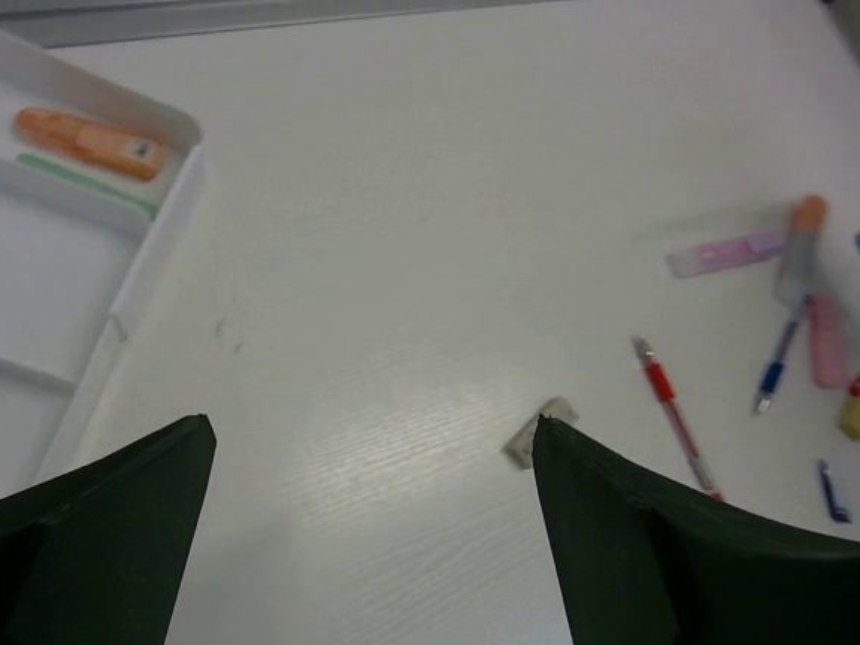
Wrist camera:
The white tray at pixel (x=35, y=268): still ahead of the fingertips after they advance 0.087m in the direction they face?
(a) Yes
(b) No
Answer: (a)
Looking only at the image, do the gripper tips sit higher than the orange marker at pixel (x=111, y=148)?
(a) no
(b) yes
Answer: (a)
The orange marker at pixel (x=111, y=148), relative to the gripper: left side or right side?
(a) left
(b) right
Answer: (a)
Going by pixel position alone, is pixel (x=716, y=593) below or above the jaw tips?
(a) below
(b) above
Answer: (a)
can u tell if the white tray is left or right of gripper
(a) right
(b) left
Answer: (b)
